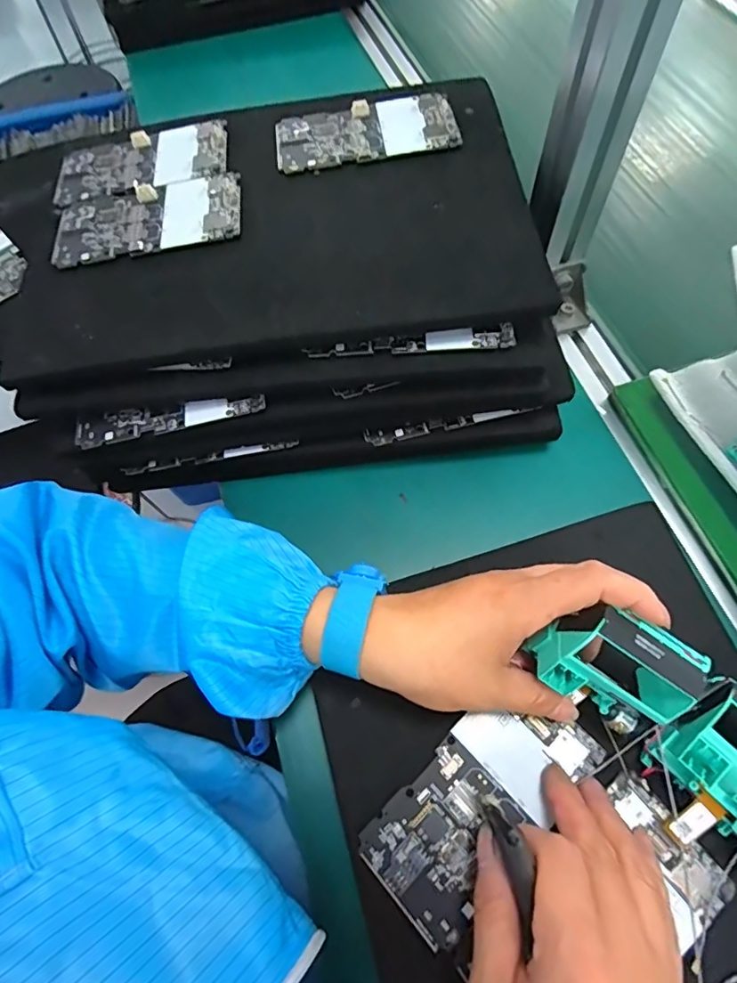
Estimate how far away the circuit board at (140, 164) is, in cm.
37.7
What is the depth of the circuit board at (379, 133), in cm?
36.8
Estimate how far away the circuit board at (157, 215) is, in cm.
34.7
